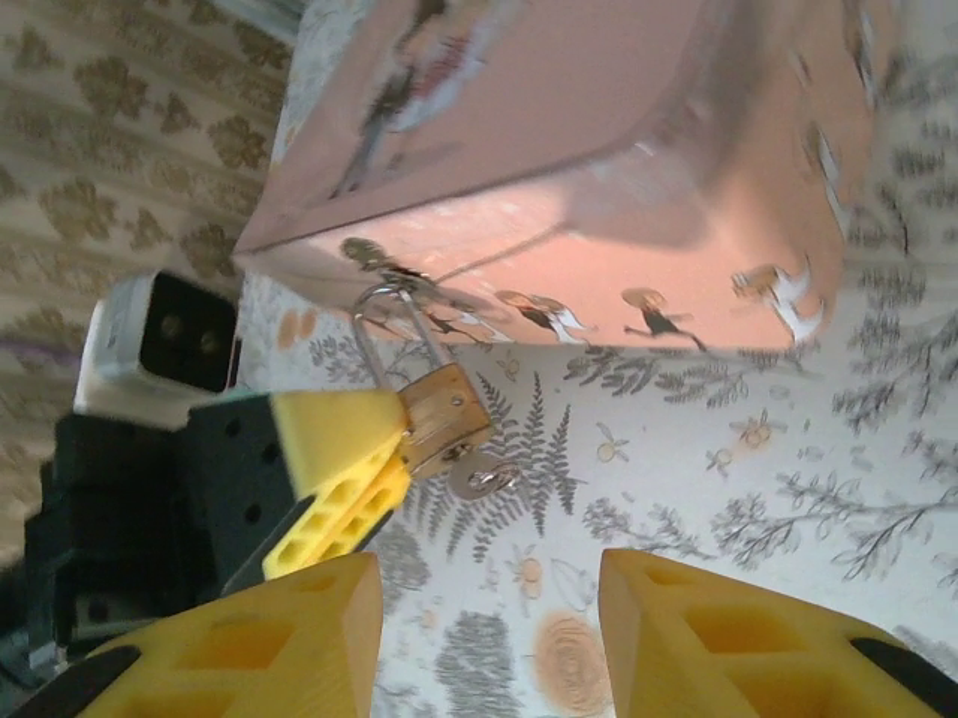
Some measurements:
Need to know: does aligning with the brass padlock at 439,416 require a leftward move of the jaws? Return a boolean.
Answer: true
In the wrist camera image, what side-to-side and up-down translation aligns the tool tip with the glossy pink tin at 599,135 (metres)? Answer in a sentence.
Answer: You point straight at the glossy pink tin at 599,135 after moving 0.023 m right and 0.063 m up.
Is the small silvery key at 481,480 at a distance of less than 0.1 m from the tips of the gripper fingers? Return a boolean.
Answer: true
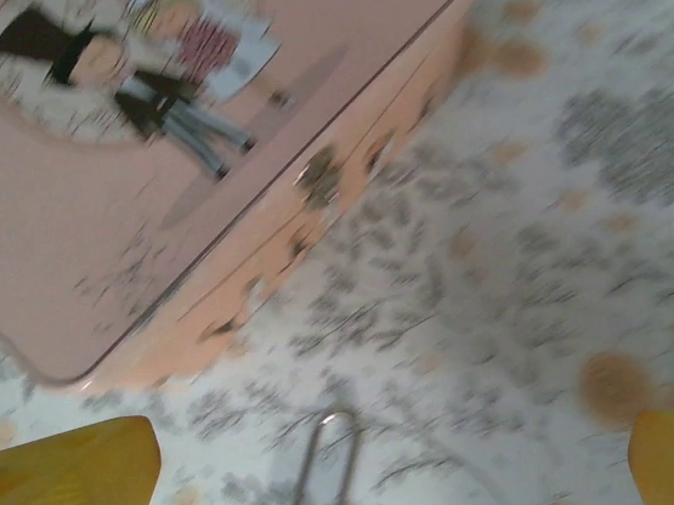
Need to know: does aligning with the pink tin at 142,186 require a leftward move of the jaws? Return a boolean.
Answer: true
